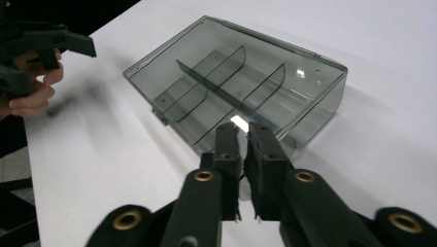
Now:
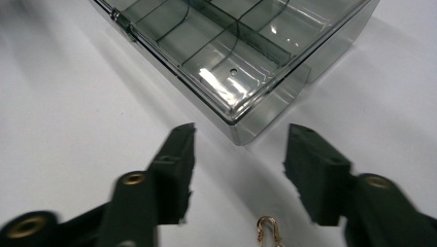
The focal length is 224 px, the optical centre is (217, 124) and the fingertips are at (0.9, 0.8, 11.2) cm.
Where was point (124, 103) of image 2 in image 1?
[160, 166]
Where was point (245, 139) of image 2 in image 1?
[246, 195]
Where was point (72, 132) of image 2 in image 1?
[123, 189]
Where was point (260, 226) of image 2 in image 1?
out of view
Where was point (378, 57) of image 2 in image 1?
[358, 122]
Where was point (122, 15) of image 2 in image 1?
[158, 110]
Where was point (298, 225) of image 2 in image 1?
out of view
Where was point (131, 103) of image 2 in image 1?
[165, 166]
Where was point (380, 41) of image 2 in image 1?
[360, 109]
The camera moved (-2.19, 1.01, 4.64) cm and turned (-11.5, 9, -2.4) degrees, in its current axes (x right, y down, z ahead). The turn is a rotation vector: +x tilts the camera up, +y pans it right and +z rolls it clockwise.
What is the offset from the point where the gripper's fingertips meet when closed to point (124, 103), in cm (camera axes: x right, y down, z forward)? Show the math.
Same point in image 1: (160, 166)
Lens distortion: small
Without the rotation = (160, 166) rotated by (11.5, -9, 2.4) degrees = (121, 118)
Parallax in y = 118 - 103 = 15 px
Pixels from centre = 118 - 124 = -6 px
Depth = (focal length · move down - pixels from centre · move ahead) / parallax = (224 · 1.01 - (-6) · 4.64) / 15 = (226.24 - (-27.84)) / 15 = 254.08 / 15 = 16.9 cm
Right of the camera = (x - centre x) · depth / focal length = (124 - 217) · 16.9 / 224 = -7.0 cm
Down from the camera = (y - centre y) · depth / focal length = (103 - 124) · 16.9 / 224 = -1.6 cm
Offset = (right, down, depth) - fingertips = (-7.0, -1.6, 16.9) - (0.9, 0.8, 11.2) = (-7.9, -2.4, 5.7) cm
Would the fingertips close on that exact spot? no
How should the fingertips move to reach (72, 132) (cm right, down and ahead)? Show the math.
Same point in image 1: (123, 189)
Lens distortion: small
Without the rotation = (123, 189) rotated by (11.5, -9, 2.4) degrees = (81, 141)
Parallax in x = 81 - 72 = 9 px, too small to triangulate
Depth ≈ 17.0 cm
Right of the camera = (x - centre x) · depth / focal length = (72 - 217) · 17.0 / 224 = -11.0 cm
Down from the camera = (y - centre y) · depth / focal length = (132 - 124) · 17.0 / 224 = 0.6 cm
Offset = (right, down, depth) - fingertips = (-11.0, 0.6, 17.0) - (0.9, 0.8, 11.2) = (-11.9, -0.2, 5.8) cm
Would the fingertips close on that exact spot? no
